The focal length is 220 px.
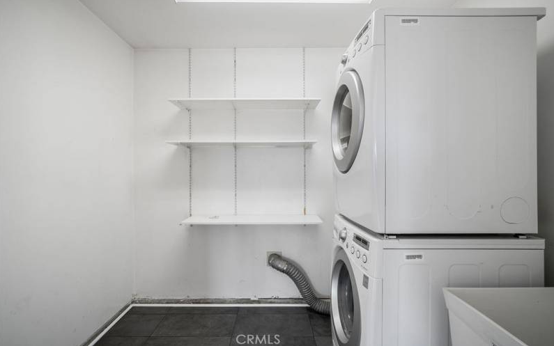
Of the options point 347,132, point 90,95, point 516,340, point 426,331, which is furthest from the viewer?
point 90,95

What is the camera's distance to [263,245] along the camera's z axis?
2097 mm

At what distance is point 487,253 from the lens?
926 millimetres

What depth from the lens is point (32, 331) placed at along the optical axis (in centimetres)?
121

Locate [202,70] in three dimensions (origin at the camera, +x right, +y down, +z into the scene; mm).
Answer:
(-704, -971, 2091)

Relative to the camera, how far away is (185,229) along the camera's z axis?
2.10 metres

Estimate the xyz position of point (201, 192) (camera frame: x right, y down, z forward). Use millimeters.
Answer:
(-714, 184, 2104)

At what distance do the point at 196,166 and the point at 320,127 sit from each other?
1227mm

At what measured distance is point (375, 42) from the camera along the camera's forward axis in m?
0.93

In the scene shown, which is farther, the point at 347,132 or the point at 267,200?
the point at 267,200

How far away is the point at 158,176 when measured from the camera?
6.91 ft

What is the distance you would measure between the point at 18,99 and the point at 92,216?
2.77 ft

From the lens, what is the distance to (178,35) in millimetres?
1881

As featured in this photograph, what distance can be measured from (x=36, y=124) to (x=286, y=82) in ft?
5.78

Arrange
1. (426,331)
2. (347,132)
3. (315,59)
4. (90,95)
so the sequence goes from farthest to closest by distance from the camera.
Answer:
1. (315,59)
2. (90,95)
3. (347,132)
4. (426,331)

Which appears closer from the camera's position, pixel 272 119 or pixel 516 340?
pixel 516 340

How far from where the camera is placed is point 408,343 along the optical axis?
2.95 ft

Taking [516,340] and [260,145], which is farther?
[260,145]

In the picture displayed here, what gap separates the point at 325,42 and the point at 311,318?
2.41 metres

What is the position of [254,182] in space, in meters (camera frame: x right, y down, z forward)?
(-0.22, 0.08, 2.11)

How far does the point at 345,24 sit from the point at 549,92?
1.28 metres

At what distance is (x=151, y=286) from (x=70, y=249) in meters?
0.88

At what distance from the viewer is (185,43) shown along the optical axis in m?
2.00
